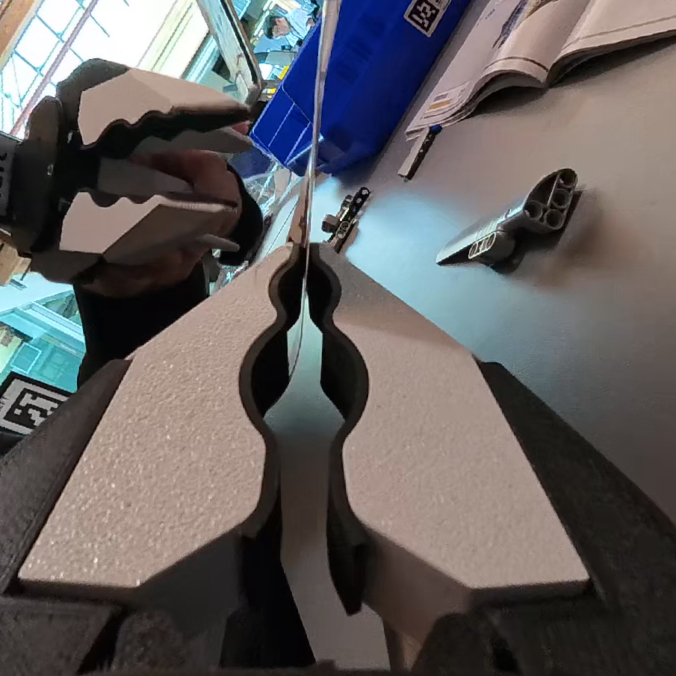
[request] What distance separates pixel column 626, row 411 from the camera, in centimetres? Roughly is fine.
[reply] 15 centimetres
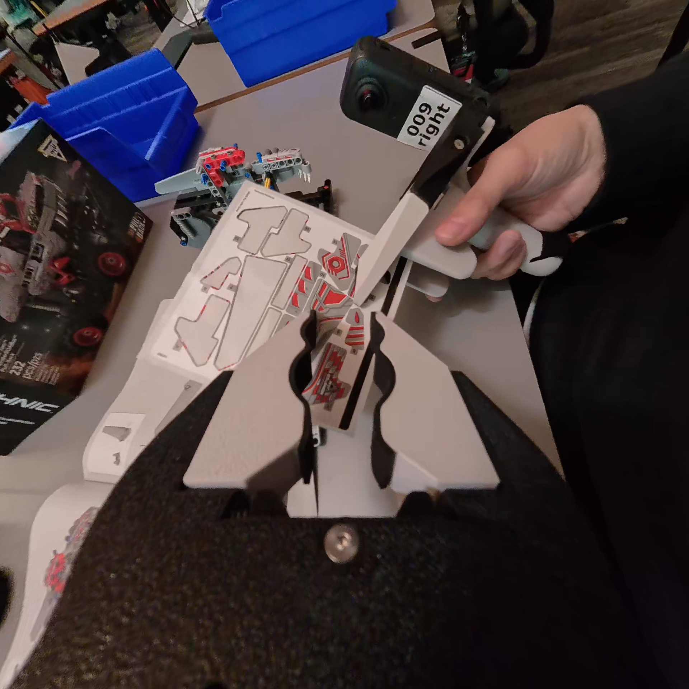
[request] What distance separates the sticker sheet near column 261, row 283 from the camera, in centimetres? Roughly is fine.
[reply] 15 centimetres
